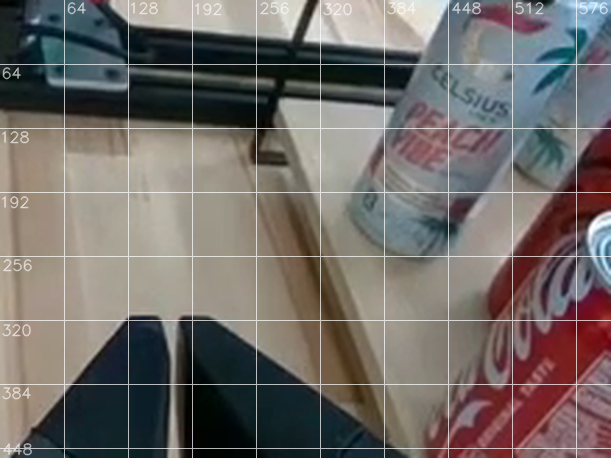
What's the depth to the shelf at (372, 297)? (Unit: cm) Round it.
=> 45 cm
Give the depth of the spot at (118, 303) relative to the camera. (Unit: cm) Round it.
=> 45 cm
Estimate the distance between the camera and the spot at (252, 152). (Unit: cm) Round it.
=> 56 cm
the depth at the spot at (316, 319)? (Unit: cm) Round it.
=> 48 cm
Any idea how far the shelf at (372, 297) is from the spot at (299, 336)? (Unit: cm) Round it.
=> 5 cm
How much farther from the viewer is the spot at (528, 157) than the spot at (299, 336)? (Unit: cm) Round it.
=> 7 cm
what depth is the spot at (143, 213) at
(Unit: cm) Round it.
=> 50 cm
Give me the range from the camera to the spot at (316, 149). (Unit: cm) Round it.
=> 51 cm
